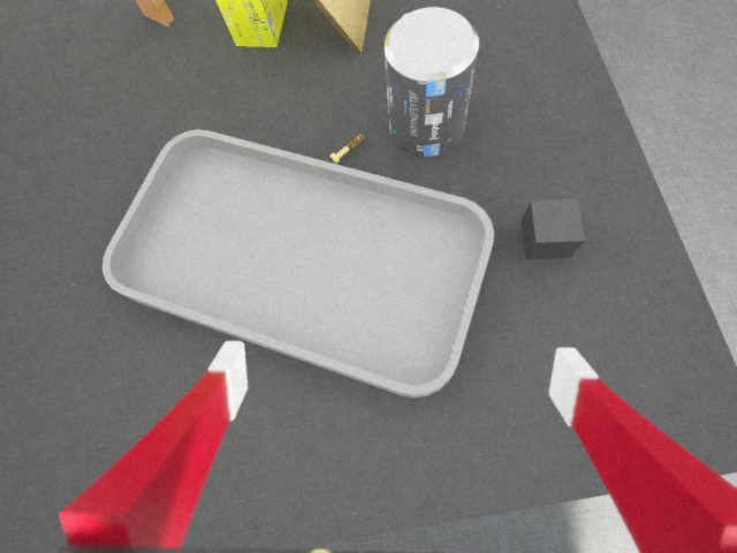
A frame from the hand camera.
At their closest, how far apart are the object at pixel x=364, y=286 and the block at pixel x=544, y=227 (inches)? 1.2
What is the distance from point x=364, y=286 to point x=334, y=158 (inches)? 5.3
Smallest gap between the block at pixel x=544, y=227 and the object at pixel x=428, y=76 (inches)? 3.8
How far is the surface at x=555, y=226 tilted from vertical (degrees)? 90
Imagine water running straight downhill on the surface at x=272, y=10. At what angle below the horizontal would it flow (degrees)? 90
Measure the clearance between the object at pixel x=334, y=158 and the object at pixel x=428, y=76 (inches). 1.1
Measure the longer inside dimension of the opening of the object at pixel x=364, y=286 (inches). 12.3
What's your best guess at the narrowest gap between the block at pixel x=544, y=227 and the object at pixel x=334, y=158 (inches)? 6.8
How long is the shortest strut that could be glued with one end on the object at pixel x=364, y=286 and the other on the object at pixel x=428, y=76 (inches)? 1.7
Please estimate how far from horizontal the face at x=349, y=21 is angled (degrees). 61
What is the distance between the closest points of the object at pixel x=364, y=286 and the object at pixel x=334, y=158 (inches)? 0.5
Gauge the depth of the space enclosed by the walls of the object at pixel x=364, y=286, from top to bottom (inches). 0.8
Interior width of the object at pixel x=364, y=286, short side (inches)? 6.4
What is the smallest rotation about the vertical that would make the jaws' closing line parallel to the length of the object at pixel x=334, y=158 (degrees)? 44
